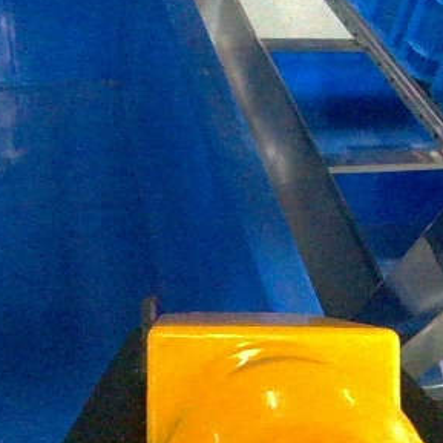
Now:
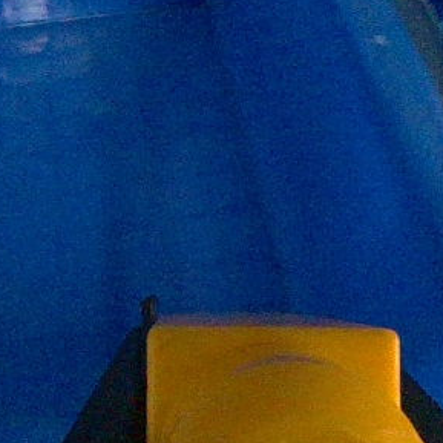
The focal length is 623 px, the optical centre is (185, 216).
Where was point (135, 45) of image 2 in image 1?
[53, 109]
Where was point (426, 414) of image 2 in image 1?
on the gripper
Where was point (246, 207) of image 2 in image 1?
[133, 233]
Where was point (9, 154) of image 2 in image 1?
out of view
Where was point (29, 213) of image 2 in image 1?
out of view
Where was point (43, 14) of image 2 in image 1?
out of view
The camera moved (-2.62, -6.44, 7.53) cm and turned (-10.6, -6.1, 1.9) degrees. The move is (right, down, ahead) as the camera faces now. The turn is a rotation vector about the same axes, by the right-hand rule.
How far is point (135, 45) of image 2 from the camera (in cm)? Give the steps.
Same point in image 1: (53, 109)
Lens distortion: small
With the camera's turn undone = (53, 109) rotated by (10.6, 6.1, -1.9) degrees = (111, -8)
Parallax in y = -8 - 45 = -53 px
Pixels from centre = -8 - 216 = -224 px
Depth = (focal length * move down - pixels from centre * move ahead) / parallax = (623 * (-6.44) - (-224) * 7.53) / (-53) = (-4012.12 - (-1686.72)) / (-53) = -2325.4 / (-53) = 43.9 cm
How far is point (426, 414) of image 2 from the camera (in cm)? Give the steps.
Same point in image 1: it moves with the camera, so can't triangulate
Depth ~ 7.7 cm
